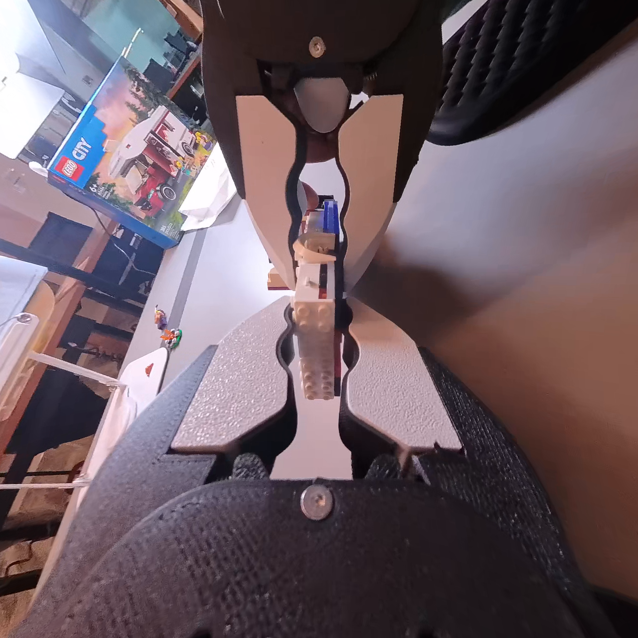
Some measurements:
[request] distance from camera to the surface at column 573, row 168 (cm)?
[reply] It's 16.3 centimetres away.
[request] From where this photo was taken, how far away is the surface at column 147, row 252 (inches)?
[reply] Its depth is about 80.3 inches.
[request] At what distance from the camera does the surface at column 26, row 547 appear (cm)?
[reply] 213.9 centimetres.
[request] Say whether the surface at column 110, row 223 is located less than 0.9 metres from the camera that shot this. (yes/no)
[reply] no
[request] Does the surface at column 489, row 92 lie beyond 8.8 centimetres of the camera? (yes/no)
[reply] yes
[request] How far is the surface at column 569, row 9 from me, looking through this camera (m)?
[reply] About 0.181 metres from the camera.
